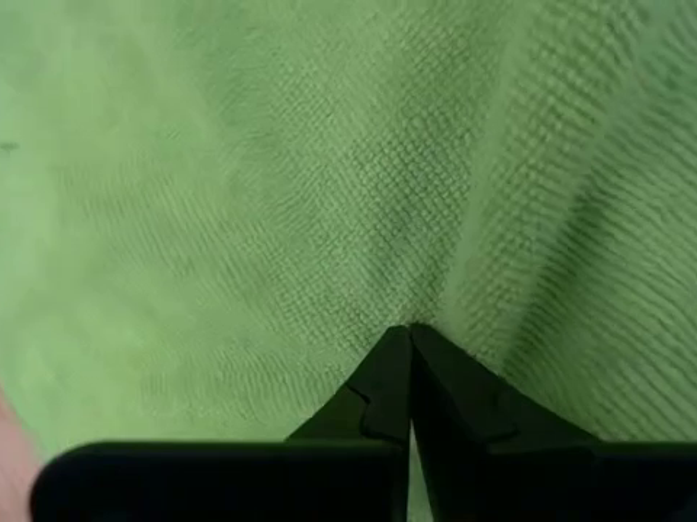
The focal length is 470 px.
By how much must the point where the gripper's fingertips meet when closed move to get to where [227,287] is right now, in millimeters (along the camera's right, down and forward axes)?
(-46, -12, 22)

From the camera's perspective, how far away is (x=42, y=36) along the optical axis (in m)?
0.146

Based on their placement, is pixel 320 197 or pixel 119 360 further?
pixel 119 360

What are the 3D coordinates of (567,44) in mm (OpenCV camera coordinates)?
(38, -38, 80)

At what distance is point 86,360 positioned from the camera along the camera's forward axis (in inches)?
6.53

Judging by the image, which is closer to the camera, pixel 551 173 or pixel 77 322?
pixel 551 173

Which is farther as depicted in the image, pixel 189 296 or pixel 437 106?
pixel 189 296

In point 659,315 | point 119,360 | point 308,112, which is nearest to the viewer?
point 659,315

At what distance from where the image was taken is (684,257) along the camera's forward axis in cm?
7.8

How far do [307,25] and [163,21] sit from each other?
44 millimetres

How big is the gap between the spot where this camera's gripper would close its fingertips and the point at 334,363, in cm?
2.0

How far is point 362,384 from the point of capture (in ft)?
0.243

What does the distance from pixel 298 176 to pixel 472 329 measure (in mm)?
54

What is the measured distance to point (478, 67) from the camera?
0.090 meters

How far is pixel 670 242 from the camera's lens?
78 millimetres

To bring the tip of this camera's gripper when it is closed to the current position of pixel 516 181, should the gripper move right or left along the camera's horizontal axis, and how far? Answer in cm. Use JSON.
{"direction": "right", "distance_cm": 1.9}

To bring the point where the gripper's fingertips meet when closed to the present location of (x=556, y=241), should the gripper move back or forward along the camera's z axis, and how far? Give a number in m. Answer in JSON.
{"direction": "back", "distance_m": 0.022}

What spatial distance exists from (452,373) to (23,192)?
0.532ft

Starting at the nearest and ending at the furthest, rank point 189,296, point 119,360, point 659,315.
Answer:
point 659,315, point 189,296, point 119,360

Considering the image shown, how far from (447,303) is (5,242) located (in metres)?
0.166

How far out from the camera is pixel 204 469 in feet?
0.115

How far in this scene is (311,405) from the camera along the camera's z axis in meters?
0.123

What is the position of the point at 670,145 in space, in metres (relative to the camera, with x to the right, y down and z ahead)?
(0.054, -0.019, 0.076)

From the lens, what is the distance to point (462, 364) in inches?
3.22

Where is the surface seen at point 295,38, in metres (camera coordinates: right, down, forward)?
(-0.012, -0.051, 0.107)

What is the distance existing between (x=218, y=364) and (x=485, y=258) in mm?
84

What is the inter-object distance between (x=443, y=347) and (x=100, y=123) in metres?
0.122
